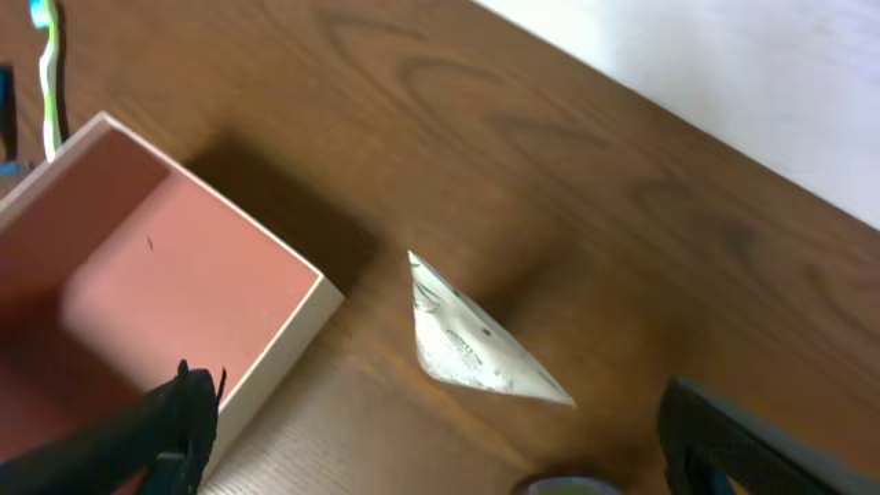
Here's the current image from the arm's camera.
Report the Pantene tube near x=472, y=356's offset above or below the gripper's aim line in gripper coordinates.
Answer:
1.9 in down.
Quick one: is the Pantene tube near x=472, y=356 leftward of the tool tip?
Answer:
No.
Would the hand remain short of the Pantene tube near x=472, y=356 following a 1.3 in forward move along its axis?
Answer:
Yes.
